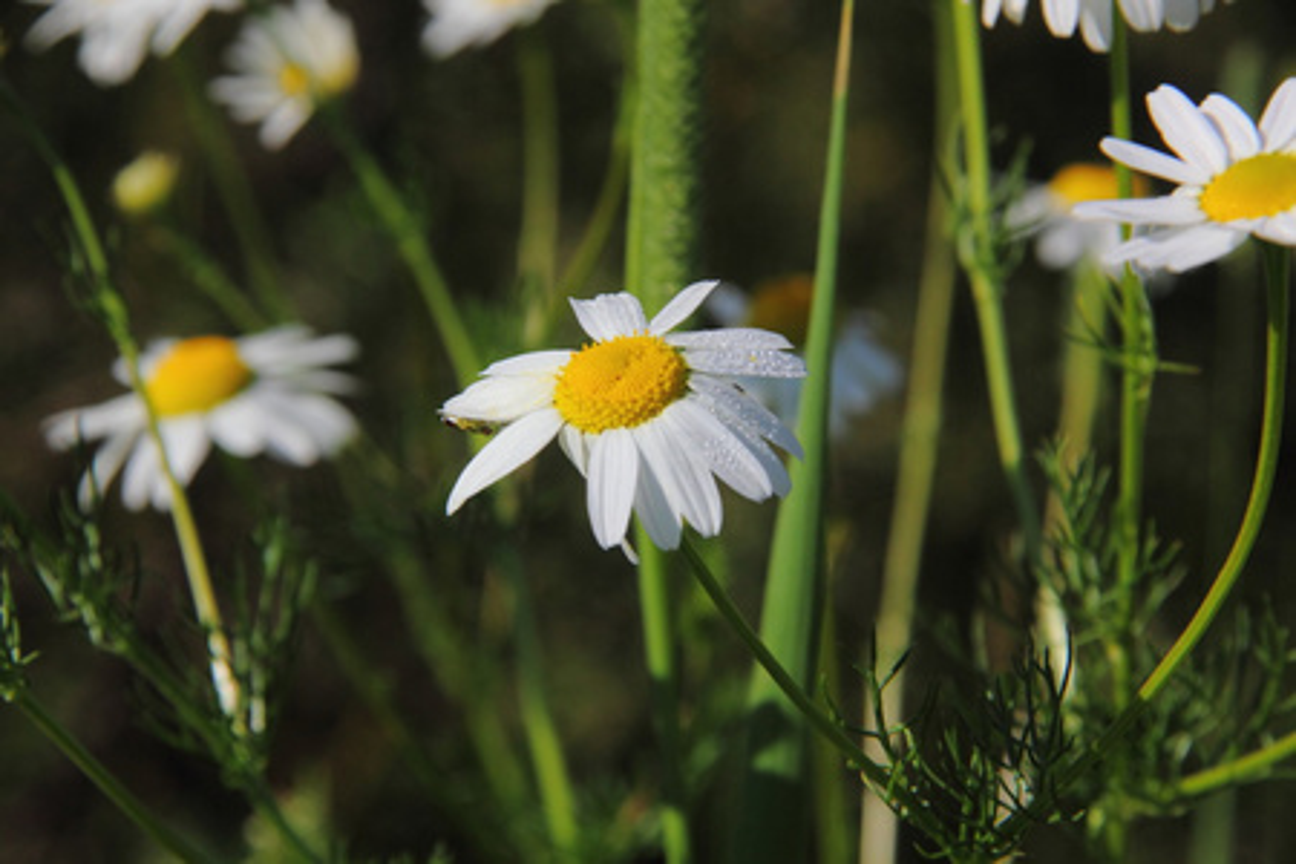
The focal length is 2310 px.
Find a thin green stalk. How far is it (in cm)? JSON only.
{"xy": [1234, 551], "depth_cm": 14.6}
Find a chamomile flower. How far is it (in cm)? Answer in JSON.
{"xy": [637, 416], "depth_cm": 14.9}
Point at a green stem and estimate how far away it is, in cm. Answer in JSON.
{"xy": [410, 249], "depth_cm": 24.3}
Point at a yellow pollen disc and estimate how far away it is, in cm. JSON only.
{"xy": [620, 384], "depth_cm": 15.0}
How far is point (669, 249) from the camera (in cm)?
17.9
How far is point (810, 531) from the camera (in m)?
0.175
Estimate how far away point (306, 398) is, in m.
0.242
